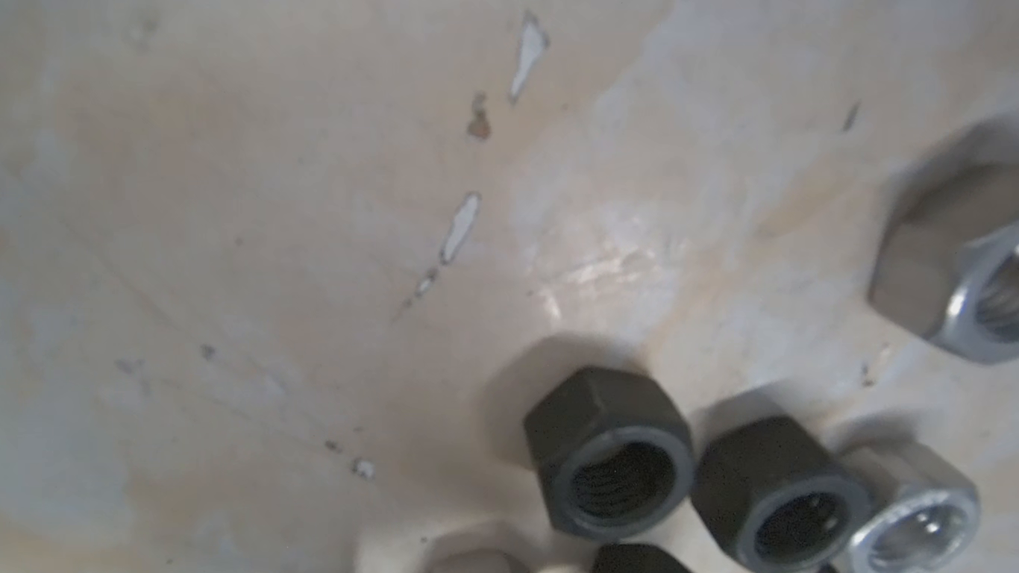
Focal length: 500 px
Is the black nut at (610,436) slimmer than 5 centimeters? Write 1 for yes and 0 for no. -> 1
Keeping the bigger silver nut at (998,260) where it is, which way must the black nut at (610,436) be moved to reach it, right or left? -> right
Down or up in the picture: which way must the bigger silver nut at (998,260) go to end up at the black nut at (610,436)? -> down
